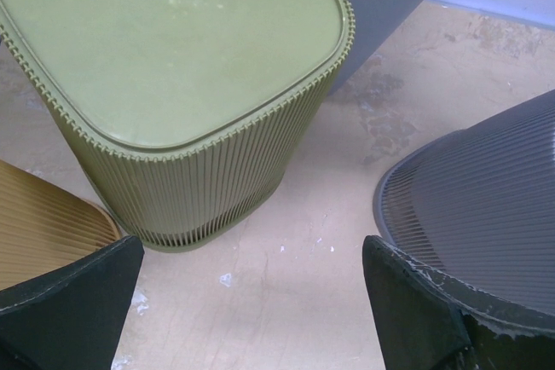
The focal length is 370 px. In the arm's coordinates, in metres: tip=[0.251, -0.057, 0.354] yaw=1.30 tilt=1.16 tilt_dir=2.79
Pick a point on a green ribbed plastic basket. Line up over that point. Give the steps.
Green ribbed plastic basket: pixel (180, 65)
Going straight down, the gripper lands at: (209, 281)
Offset right in the image ≈ -0.039 m
Offset up in the image ≈ 0.106 m
Image right, in the arm's axes = (cos(yaw), sin(yaw)) = (cos(1.30), sin(1.30)) = (0.267, 0.964)
Image up, in the arm's axes = (-sin(yaw), cos(yaw)) = (-0.964, 0.267)
Move = offset right × image right + offset up × image up = -0.039 × (0.267, 0.964) + 0.106 × (-0.964, 0.267) = (-0.113, -0.009) m
Target = tip + move = (0.251, -0.057) + (-0.113, -0.009) = (0.138, -0.066) m
Length of the move = √((-0.113)² + (-0.009)²) = 0.113 m
Lined up before the move (within 0.02 m)? 0.113 ≥ 0.02, so no
